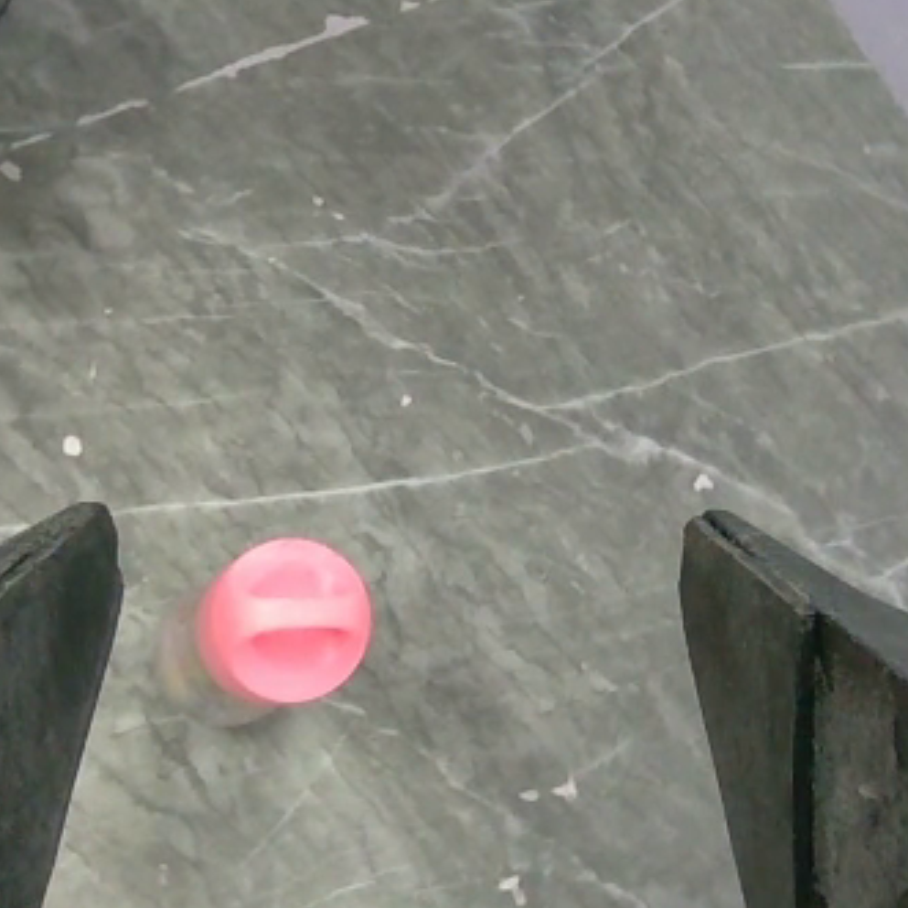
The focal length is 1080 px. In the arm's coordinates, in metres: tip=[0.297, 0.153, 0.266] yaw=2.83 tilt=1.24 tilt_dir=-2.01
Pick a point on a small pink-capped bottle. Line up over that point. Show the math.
Small pink-capped bottle: pixel (275, 637)
Where the gripper would land: (250, 630)
Error right in the image ≈ 0.007 m
Error up in the image ≈ -0.001 m
Image right, in the arm's axes = (cos(yaw), sin(yaw)) = (cos(2.83), sin(2.83)) = (-0.952, 0.307)
Image up, in the arm's axes = (-sin(yaw), cos(yaw)) = (-0.307, -0.952)
Move = error right × image right + error up × image up = 0.007 × (-0.952, 0.307) + (-0.001) × (-0.307, -0.952) = (-0.006, 0.003) m
Target = tip + move = (0.297, 0.153) + (-0.006, 0.003) = (0.291, 0.156) m
Distance to move = √((-0.006)² + 0.003²) = 0.007 m
Lined up before the move (within 0.02 m)? 0.007 < 0.02, so yes
